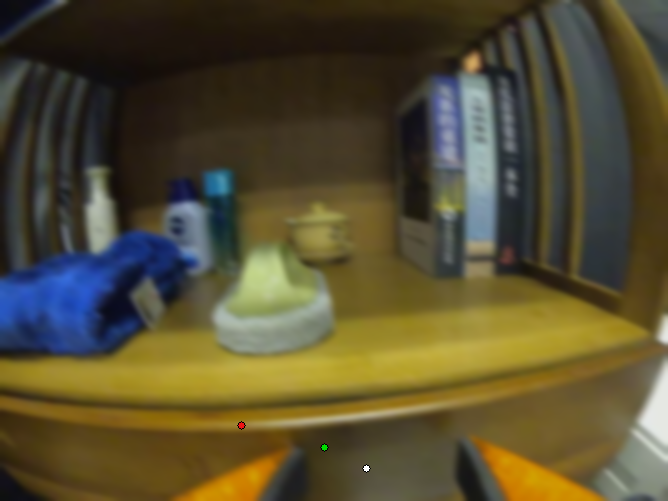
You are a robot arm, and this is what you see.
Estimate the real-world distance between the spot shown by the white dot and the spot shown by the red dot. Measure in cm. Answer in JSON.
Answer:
{"value_cm": 6.2}
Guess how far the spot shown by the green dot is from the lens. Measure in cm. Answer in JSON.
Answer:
{"value_cm": 12.3}
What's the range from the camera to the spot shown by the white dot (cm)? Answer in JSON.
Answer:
{"value_cm": 12.6}
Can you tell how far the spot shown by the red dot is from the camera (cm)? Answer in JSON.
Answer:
{"value_cm": 12.1}
